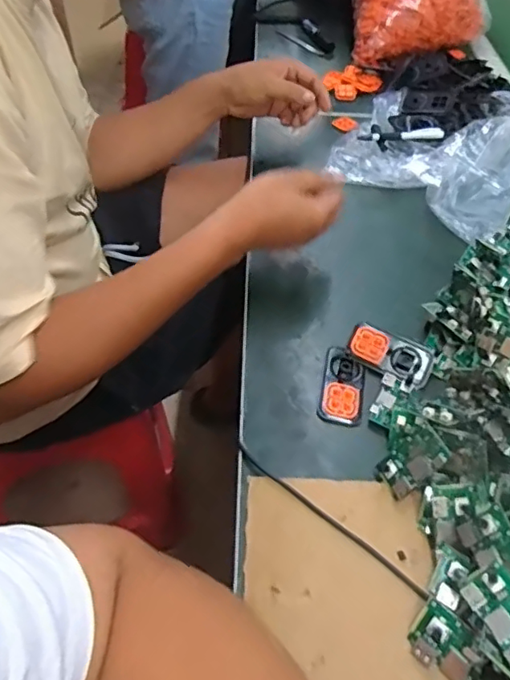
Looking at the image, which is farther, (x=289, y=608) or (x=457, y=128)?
(x=457, y=128)

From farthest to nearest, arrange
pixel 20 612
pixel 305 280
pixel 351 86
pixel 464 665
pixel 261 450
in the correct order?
pixel 351 86, pixel 305 280, pixel 261 450, pixel 464 665, pixel 20 612

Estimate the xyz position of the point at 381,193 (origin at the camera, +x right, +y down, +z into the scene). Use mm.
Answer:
(160, -186, 677)

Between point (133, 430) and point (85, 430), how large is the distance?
20.9 cm

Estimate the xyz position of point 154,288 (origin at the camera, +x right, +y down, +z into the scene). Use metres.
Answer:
(-0.088, -0.047, 0.484)

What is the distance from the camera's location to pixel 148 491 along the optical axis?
1102 mm

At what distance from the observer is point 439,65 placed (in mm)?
795

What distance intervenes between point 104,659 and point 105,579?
3.9 cm

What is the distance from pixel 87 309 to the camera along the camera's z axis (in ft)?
1.504

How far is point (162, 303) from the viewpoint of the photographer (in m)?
0.500

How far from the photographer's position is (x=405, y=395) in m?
0.498

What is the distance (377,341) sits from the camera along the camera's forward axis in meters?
0.522

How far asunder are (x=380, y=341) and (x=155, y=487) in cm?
71.3

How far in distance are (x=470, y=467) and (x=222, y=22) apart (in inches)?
36.04

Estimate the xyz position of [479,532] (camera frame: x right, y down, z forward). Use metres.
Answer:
(0.151, 0.126, 0.399)

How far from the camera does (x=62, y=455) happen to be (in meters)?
0.917

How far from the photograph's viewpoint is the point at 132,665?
13.25 inches

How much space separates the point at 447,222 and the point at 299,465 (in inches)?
13.43

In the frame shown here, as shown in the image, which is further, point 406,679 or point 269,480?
point 269,480

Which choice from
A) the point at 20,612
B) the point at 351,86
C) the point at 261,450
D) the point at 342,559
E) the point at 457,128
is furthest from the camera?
the point at 351,86

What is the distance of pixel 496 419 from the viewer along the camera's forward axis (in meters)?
0.453

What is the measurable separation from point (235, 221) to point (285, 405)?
0.556 ft
